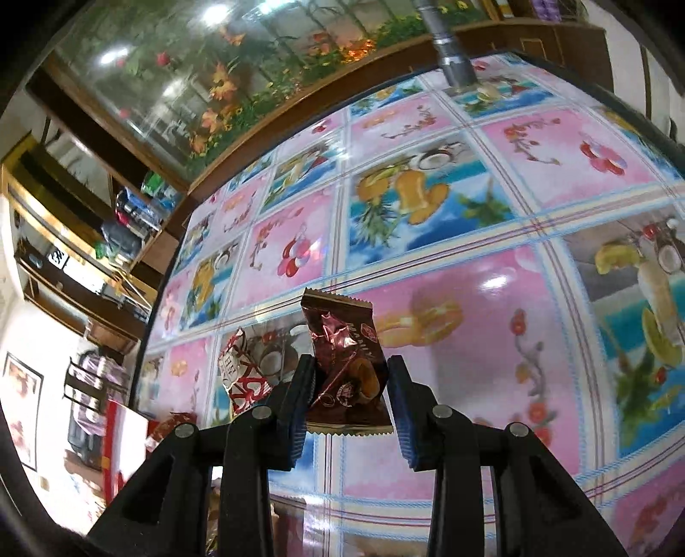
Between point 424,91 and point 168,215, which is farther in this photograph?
point 168,215

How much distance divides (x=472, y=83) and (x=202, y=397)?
0.51m

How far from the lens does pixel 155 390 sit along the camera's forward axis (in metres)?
0.29

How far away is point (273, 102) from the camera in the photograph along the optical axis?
0.93 meters

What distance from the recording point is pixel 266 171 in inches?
16.40

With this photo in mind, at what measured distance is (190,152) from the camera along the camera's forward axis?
42.16 inches

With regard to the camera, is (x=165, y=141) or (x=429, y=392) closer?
(x=429, y=392)

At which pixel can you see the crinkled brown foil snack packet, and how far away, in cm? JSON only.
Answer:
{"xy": [345, 369], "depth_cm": 11.0}

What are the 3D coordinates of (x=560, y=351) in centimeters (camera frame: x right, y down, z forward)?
(10.2, 2.8, 9.6)

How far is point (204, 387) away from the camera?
226mm

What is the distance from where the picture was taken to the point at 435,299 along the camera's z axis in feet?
0.48

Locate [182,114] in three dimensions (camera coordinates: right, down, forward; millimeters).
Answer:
(-833, -899, 878)

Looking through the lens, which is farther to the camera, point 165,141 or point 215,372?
point 165,141

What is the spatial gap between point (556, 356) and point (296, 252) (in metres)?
0.22

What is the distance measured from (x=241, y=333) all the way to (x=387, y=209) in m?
0.16

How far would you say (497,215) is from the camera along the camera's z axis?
0.15 meters

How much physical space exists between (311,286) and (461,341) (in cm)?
12.3

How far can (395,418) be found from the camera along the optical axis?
0.09 metres
